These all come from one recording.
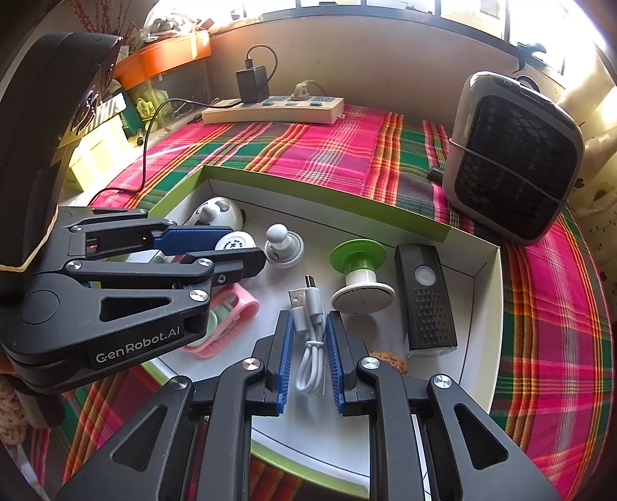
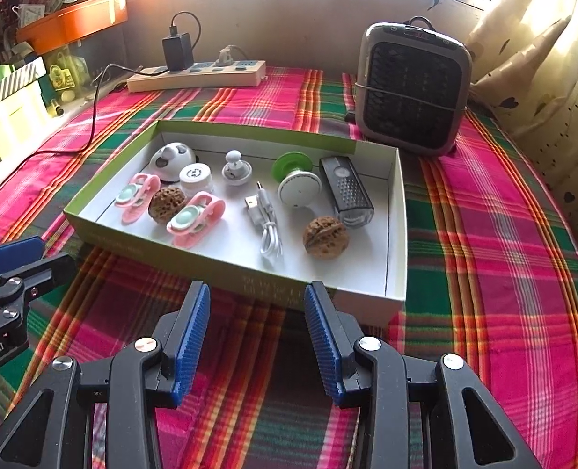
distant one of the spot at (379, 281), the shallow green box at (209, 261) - the spot at (379, 281)
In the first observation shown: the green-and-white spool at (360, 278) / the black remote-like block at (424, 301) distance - 1.4 inches
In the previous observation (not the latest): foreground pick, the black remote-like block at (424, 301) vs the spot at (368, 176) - the black remote-like block at (424, 301)
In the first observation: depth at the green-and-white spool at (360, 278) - 4.6 inches
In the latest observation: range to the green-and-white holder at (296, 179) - 7.9 inches
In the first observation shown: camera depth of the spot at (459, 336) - 4.5 inches
